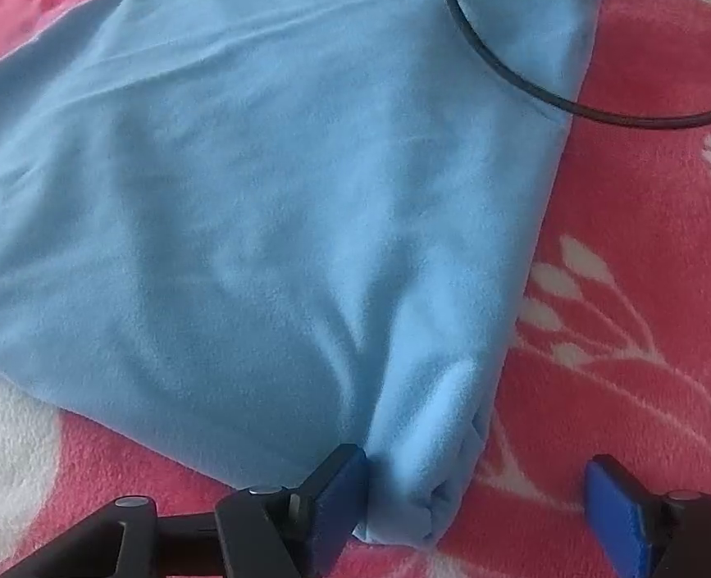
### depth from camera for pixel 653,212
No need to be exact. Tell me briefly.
Around 20 cm.

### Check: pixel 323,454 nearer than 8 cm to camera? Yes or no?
no

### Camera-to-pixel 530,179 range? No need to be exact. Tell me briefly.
Looks like 18 cm.

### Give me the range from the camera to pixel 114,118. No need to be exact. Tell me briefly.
I'd say 23 cm.

